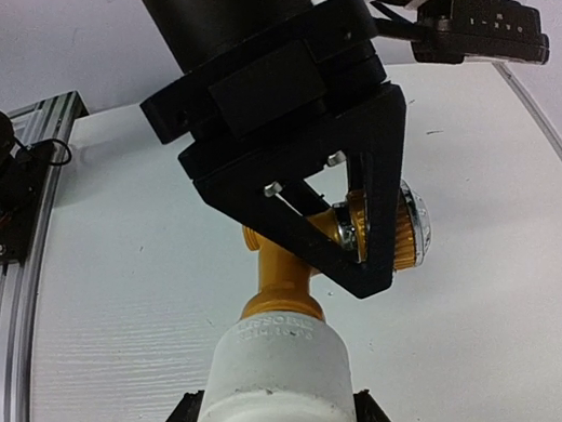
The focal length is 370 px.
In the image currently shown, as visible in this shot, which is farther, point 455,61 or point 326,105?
point 455,61

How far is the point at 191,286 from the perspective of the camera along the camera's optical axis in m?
0.366

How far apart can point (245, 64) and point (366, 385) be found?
0.298m

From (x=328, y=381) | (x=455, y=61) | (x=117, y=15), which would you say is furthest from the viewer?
(x=117, y=15)

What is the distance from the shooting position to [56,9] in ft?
1.304

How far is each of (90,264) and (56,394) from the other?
152 mm

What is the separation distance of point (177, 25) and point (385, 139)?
75 mm

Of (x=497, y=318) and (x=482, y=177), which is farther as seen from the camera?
(x=482, y=177)

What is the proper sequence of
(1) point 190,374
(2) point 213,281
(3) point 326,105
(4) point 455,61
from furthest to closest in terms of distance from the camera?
1. (2) point 213,281
2. (1) point 190,374
3. (4) point 455,61
4. (3) point 326,105

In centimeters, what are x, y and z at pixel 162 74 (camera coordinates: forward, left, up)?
(52.4, 17.9, 21.0)

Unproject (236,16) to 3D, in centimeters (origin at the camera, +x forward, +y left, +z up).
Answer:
(10.2, 1.3, 5.9)

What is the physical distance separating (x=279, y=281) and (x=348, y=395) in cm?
5.1

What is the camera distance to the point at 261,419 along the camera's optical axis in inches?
2.58

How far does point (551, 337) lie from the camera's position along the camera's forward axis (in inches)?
11.85

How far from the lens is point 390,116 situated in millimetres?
101

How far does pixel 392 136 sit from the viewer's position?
105 millimetres

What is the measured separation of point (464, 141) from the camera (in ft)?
1.468

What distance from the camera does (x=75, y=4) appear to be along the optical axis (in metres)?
0.401

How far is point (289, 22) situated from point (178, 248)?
1.107 ft

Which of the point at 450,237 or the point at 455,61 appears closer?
the point at 455,61

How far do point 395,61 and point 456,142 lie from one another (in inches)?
7.16

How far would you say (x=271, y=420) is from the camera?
0.065 meters

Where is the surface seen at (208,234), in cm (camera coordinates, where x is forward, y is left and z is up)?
(39.7, 7.9, -2.5)
